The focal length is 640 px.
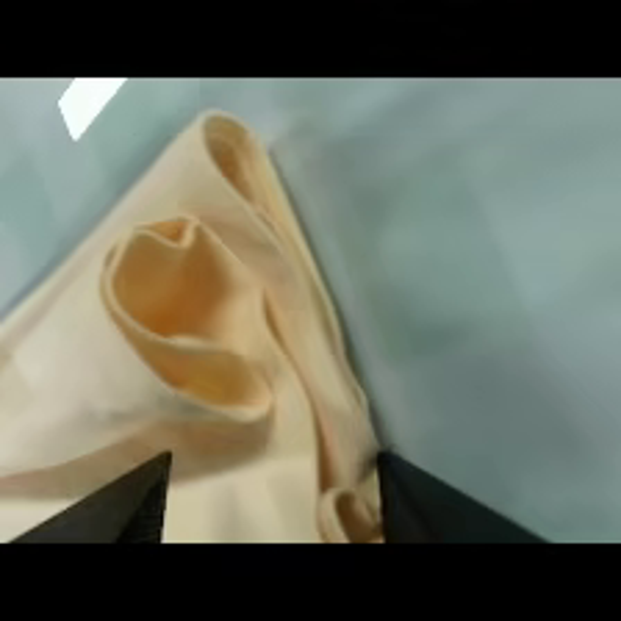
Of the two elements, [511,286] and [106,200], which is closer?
[511,286]

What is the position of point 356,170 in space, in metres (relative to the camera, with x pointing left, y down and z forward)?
(-0.021, -0.043, 0.155)

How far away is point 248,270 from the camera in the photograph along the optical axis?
174mm

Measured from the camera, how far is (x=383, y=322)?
0.162 m

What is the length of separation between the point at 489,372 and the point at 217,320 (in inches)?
2.99

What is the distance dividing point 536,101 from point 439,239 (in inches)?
1.35

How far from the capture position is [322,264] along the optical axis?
0.561 feet

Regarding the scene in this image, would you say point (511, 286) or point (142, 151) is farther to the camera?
point (142, 151)

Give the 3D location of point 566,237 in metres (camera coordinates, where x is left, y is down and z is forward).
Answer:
(-0.059, -0.022, 0.127)

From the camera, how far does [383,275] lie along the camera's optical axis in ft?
0.519

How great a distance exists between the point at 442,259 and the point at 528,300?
21 millimetres

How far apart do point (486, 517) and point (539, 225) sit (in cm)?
6.5

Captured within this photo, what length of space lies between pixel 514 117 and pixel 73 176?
16.7cm

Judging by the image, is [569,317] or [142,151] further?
[142,151]

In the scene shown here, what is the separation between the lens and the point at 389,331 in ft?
0.530

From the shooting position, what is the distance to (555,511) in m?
0.143

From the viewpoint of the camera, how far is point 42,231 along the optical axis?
0.264 metres

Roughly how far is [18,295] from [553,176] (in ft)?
0.787

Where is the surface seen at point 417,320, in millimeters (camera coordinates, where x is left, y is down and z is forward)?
(-36, -6, 155)

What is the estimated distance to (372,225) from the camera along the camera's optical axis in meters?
0.157

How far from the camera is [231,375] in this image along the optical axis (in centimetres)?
18.3
